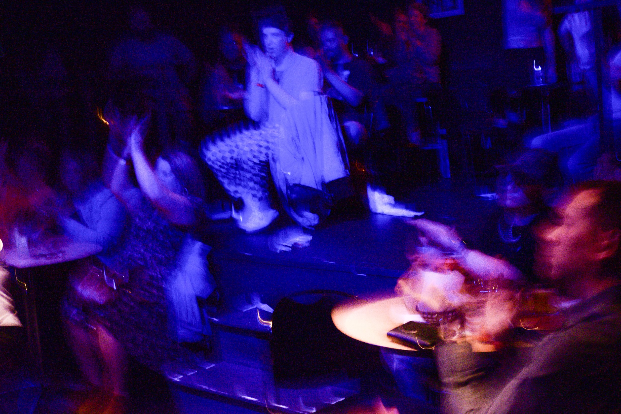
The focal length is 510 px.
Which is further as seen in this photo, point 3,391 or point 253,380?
point 3,391

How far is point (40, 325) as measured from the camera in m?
3.99

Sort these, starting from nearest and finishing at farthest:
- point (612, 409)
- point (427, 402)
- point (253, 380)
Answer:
point (612, 409) → point (427, 402) → point (253, 380)

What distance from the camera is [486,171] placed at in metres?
3.63

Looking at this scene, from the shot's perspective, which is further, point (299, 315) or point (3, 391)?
point (3, 391)

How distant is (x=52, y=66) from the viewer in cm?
450

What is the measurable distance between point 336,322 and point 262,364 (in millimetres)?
1566

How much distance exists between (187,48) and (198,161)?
95 centimetres

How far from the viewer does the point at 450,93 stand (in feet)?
12.0

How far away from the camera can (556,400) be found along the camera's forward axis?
112 cm

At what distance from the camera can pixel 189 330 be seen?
3.33 metres

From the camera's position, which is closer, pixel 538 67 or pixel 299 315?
pixel 299 315

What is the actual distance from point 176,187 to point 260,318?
973 millimetres

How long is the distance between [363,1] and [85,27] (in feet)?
8.10

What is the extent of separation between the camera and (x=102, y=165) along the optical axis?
4102 mm

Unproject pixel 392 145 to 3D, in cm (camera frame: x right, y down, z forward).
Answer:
(61, -46, 384)

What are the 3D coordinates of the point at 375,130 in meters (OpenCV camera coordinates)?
(0.48, -0.57, 3.82)

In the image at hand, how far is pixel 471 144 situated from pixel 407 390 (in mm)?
1995

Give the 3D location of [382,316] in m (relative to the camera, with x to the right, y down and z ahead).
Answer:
(0.26, 0.40, 1.85)

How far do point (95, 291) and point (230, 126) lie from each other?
1629 mm

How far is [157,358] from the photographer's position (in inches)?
132

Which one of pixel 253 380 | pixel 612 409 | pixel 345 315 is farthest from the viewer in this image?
pixel 253 380

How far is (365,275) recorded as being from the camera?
2.81m
